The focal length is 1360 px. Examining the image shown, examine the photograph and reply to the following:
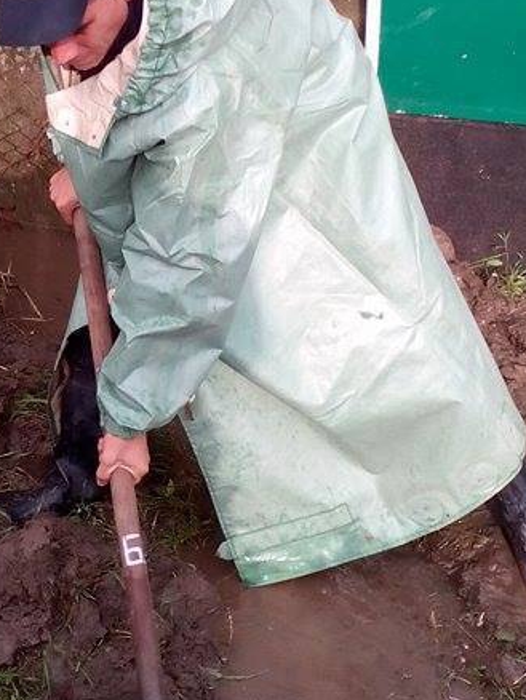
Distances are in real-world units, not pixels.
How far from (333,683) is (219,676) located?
0.27 metres

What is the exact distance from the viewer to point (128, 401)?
8.81 feet

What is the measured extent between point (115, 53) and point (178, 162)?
24 cm

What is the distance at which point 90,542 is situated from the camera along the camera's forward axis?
130 inches

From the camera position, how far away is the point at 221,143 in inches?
102

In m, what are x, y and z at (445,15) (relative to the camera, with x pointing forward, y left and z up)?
(4.29, -0.57, 1.05)

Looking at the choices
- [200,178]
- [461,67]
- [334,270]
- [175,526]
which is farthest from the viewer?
[461,67]

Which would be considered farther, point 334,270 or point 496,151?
point 496,151

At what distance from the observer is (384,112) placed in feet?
10.1

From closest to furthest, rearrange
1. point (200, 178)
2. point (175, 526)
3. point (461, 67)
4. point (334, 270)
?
1. point (200, 178)
2. point (334, 270)
3. point (175, 526)
4. point (461, 67)

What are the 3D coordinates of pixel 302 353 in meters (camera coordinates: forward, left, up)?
(3.09, -0.09, -0.01)

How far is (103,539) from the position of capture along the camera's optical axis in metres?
3.35

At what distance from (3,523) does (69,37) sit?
1433 mm

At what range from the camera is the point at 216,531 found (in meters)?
3.66

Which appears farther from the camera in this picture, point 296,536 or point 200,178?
point 296,536

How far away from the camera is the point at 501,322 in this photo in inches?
168

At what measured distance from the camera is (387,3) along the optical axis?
4.33 metres

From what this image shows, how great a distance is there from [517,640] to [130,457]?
3.55 ft

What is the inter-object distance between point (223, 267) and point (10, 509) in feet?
3.81

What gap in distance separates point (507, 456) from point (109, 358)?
1.06 meters

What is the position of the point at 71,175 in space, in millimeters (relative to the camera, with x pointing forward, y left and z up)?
(2817, 400, 366)

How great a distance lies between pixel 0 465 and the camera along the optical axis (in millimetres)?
3630
